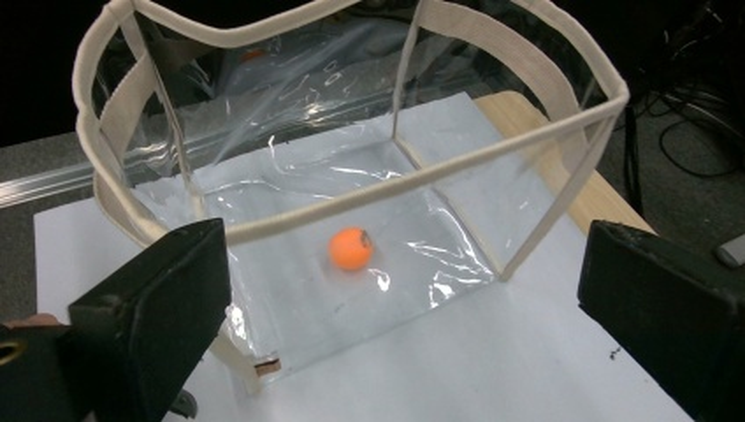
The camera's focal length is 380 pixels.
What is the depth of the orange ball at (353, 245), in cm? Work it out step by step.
Physical size: about 4.2 cm
Opposite edges: (335, 265), (366, 233)
Size in pixels = sqrt((366 - 335)^2 + (265 - 233)^2) = 45 px
Distance from the camera = focal length * physical size / size in pixels = 380 * 4.2 / 45 = 35.5 cm
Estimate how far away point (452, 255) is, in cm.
37.6
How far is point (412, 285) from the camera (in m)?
0.36
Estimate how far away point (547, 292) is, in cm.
36.1
